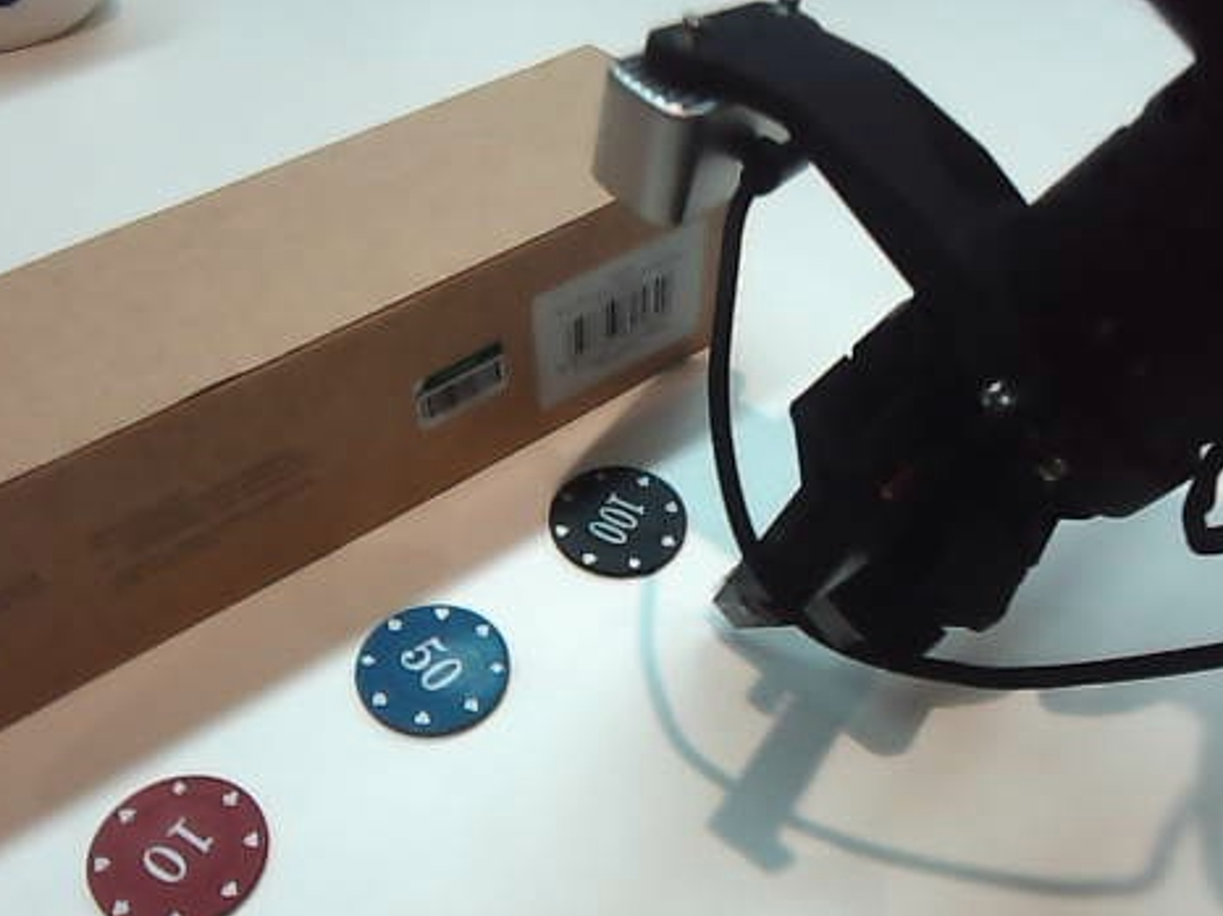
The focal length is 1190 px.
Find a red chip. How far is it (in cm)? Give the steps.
Pixel: (177, 856)
Endpoints: (90, 856), (266, 856)
Span in the image = 266 - 90 = 176 px
Actual span ≈ 3.9 cm
Depth = focal length · actual span / span in the image = 1190 · 3.9 / 176 = 26.4 cm
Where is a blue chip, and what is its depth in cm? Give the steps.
Pixel: (434, 667)
Endpoints: (355, 671), (507, 671)
Span in the image = 507 - 355 = 152 px
Actual span ≈ 3.8 cm
Depth = focal length · actual span / span in the image = 1190 · 3.8 / 152 = 29.8 cm
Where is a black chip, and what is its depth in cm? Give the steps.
Pixel: (615, 520)
Endpoints: (549, 522), (686, 522)
Span in the image = 686 - 549 = 137 px
Actual span ≈ 3.8 cm
Depth = focal length · actual span / span in the image = 1190 · 3.8 / 137 = 33.0 cm
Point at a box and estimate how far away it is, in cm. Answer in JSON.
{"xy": [66, 458], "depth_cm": 25.0}
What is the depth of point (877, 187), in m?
0.220
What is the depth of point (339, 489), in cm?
30.9
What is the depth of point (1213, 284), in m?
0.196
